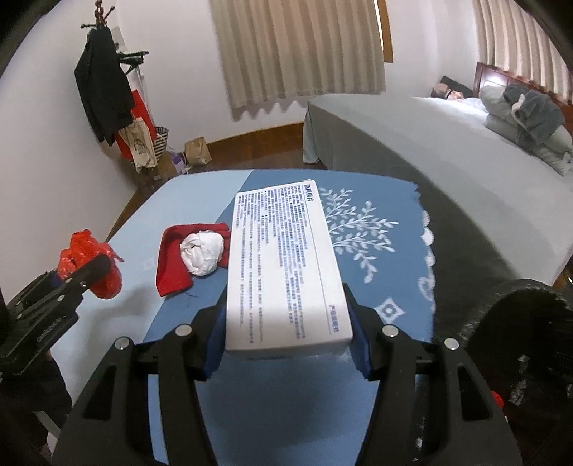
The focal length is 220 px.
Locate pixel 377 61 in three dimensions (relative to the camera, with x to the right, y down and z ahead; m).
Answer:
(0.876, -1.689, 1.503)

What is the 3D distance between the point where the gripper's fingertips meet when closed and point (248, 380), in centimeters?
11.1

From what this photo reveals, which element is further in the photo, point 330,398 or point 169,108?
point 169,108

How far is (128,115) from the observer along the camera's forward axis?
2.746 ft

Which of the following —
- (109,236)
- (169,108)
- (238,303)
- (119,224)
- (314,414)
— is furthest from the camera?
(169,108)

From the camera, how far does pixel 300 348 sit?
0.083 metres

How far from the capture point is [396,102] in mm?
1095

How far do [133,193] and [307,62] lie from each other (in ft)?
6.036

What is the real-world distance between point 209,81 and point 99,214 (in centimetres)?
144.2

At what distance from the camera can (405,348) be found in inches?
2.44

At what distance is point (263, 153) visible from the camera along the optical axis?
6.359ft

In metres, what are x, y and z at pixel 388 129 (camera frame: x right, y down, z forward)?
(0.390, -0.408, 0.716)

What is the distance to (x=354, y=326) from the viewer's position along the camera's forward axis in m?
0.084

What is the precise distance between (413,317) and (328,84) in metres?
2.108

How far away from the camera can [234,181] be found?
439mm

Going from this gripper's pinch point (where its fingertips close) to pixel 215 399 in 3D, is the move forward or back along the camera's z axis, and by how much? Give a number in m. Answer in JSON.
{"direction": "forward", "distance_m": 0.026}

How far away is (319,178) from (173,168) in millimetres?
1748

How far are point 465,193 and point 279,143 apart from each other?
187.7cm

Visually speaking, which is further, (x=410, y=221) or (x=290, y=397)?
(x=410, y=221)

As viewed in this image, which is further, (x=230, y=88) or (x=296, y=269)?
(x=230, y=88)

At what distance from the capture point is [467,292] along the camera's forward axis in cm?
38.3

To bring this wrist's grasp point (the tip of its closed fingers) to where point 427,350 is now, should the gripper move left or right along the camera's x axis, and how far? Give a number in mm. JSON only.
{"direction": "right", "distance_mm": 54}

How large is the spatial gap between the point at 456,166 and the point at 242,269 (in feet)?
2.131

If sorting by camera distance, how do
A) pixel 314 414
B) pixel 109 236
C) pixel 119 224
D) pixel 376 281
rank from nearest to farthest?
pixel 314 414
pixel 376 281
pixel 109 236
pixel 119 224

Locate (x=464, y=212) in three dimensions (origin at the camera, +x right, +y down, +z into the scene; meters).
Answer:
(0.403, -0.053, 0.379)

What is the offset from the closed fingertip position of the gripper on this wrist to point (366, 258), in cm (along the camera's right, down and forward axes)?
(9.3, -0.8, 12.1)

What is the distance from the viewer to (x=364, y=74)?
1602 mm
